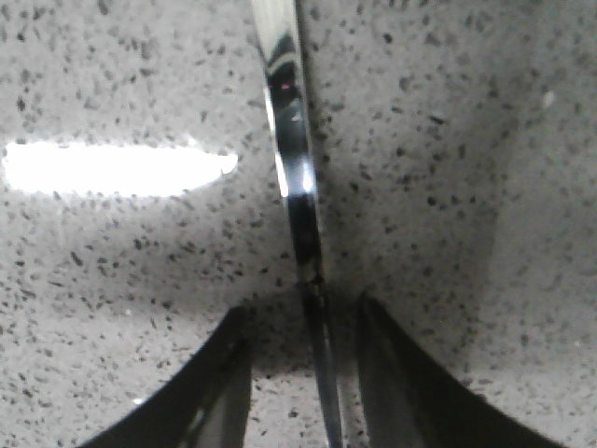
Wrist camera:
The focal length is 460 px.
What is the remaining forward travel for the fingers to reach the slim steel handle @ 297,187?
0.5 centimetres
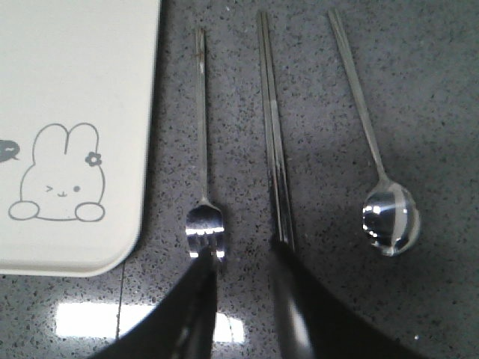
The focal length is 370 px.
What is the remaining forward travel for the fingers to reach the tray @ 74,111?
17.2 centimetres
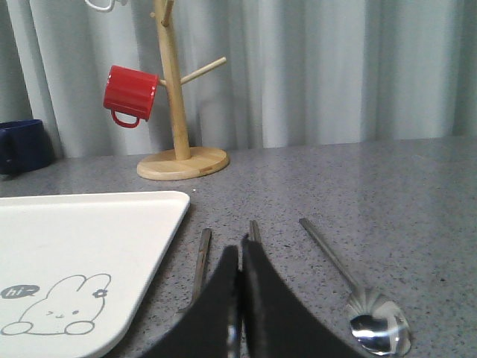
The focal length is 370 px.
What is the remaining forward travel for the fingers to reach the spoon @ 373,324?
9.0 centimetres
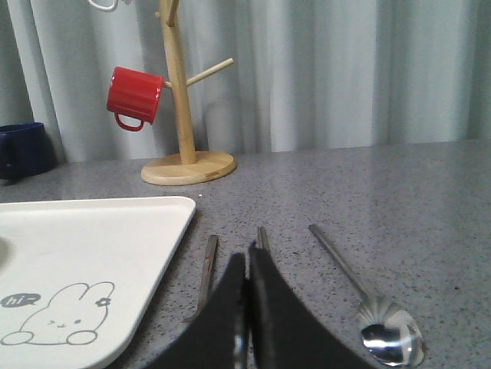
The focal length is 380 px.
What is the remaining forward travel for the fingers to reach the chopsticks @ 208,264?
18.7 centimetres
